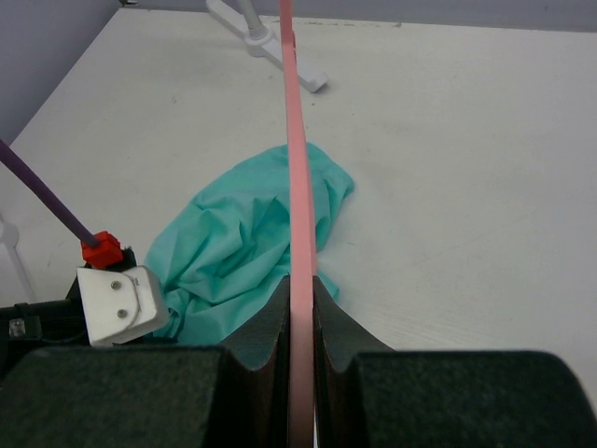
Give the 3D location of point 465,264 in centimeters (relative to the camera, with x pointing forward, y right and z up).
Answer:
(43.3, 19.0, -4.1)

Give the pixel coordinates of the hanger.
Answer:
(297, 141)

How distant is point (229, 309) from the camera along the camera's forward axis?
1.333 ft

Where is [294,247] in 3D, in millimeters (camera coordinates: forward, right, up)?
(116, -4, -6)

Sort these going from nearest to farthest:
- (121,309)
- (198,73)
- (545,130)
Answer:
1. (121,309)
2. (545,130)
3. (198,73)

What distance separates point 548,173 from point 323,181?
0.941ft

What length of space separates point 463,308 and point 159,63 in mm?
704

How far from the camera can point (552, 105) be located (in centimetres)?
50.4

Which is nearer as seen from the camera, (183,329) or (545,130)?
(183,329)

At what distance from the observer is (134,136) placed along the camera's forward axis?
25.46 inches

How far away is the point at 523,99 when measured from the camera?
51.8 centimetres

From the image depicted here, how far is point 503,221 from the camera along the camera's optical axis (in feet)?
1.465

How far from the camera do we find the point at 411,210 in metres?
0.478

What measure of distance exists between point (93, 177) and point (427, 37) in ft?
2.014

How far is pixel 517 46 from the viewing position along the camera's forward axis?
563 mm

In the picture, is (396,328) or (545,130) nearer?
(396,328)

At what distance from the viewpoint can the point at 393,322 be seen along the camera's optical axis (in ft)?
1.381

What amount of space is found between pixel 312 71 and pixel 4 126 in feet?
2.086
